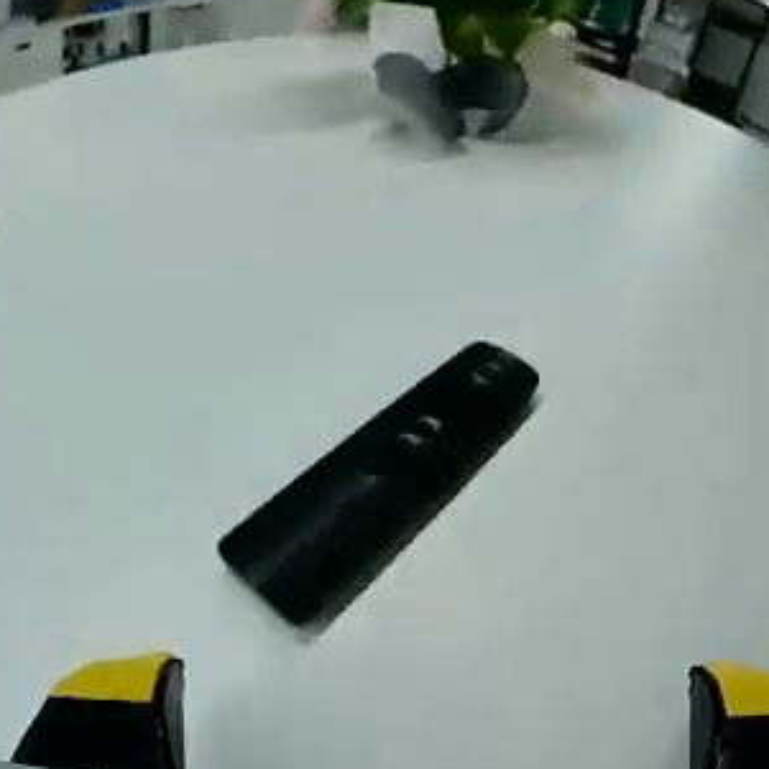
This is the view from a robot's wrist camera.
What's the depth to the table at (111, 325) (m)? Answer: Roughly 0.228 meters.
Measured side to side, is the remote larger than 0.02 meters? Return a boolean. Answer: True
